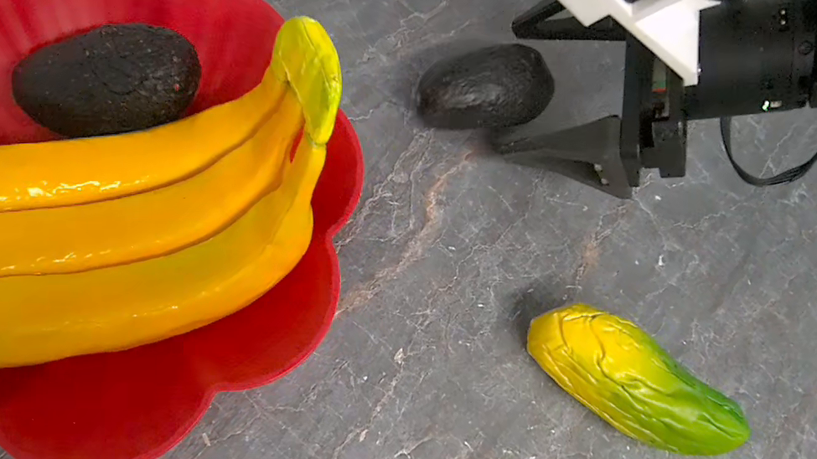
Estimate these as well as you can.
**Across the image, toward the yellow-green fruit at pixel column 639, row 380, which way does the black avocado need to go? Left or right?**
Right

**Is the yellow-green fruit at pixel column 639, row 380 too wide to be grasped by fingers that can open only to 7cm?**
No

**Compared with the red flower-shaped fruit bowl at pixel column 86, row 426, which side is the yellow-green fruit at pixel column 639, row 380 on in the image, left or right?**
Right

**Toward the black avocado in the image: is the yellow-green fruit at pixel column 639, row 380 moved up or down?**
Up

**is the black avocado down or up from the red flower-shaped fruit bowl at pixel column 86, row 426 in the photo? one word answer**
Up

